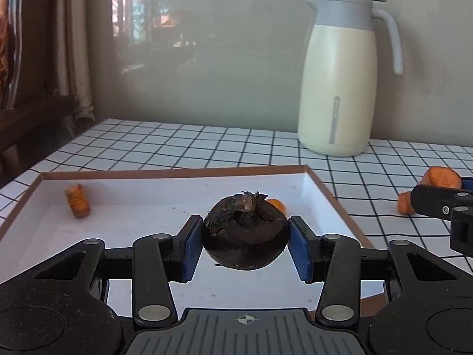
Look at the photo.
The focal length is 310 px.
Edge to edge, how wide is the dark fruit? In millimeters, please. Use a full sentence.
The physical width of the dark fruit comes out to 37 millimetres.
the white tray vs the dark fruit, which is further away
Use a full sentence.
From the camera's viewpoint, the farther of the white tray and the dark fruit is the white tray.
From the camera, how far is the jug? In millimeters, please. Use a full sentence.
The camera's distance to the jug comes out to 474 millimetres.
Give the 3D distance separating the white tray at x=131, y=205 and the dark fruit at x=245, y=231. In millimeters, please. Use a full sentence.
The distance separating the white tray at x=131, y=205 and the dark fruit at x=245, y=231 is roughly 257 millimetres.
